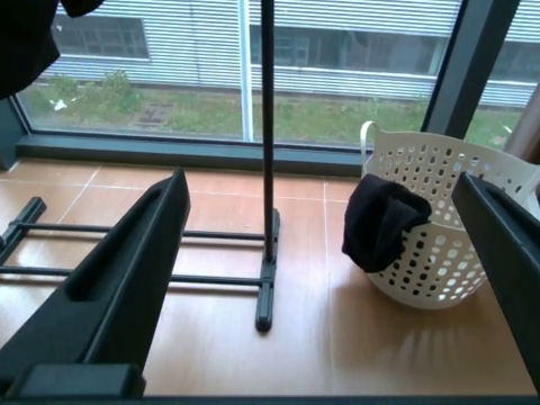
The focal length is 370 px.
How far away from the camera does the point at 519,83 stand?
1.048 m

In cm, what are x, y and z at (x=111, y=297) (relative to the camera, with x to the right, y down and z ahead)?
(-5.2, 3.2, 12.6)

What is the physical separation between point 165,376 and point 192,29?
0.908 meters

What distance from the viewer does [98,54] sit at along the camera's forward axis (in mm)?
1125

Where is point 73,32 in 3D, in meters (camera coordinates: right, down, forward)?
(-0.563, -0.493, 1.088)

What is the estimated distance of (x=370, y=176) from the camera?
2.474ft

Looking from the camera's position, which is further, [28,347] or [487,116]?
[487,116]

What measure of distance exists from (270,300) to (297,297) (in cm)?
7.4

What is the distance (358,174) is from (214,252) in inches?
23.37

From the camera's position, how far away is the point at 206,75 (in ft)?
3.764

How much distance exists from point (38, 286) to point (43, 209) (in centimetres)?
26.5

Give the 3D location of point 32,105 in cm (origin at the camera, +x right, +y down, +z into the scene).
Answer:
(-76.7, -31.6, 123.2)

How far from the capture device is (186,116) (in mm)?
1239

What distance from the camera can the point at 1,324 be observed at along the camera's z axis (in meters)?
0.830

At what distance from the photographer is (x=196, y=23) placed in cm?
105.5

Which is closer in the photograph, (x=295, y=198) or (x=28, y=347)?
(x=28, y=347)

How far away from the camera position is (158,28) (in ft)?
3.515

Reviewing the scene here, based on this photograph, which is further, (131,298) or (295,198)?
(295,198)

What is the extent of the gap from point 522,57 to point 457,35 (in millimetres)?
215

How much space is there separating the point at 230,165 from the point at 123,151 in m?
0.351

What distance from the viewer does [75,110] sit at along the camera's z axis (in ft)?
4.085
